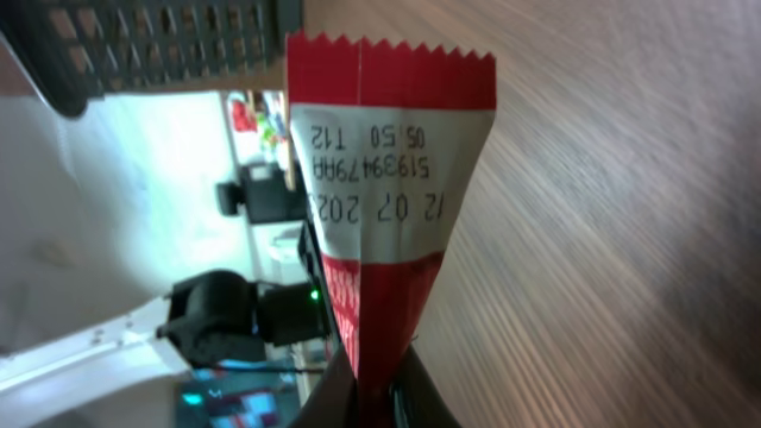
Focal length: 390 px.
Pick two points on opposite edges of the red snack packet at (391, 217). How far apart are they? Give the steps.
Actual size ≈ 5.9 cm
Opposite edges: (391, 45), (391, 381)
Size in pixels = 381 - 45 = 336 px
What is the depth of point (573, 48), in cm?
9.0
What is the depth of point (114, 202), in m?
2.56
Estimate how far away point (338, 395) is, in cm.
6.5
